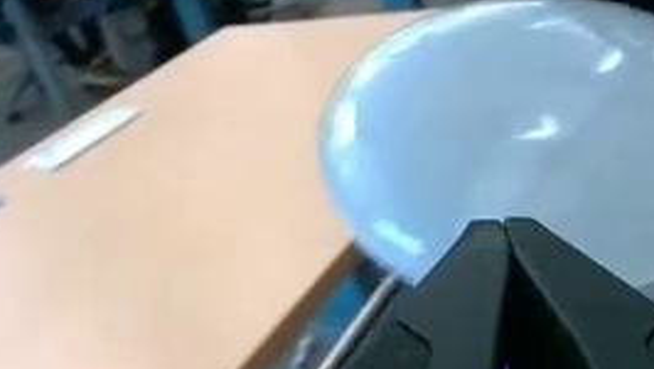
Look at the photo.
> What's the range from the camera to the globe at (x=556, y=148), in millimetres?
about 145 millimeters
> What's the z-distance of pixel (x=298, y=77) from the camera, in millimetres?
about 1229 millimeters
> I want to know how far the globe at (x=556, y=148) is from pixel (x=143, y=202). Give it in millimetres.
about 903 millimeters
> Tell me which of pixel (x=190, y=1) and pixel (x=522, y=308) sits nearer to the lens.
pixel (x=522, y=308)
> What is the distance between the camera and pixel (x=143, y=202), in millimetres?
about 1009 millimeters
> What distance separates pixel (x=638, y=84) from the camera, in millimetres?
about 152 millimeters
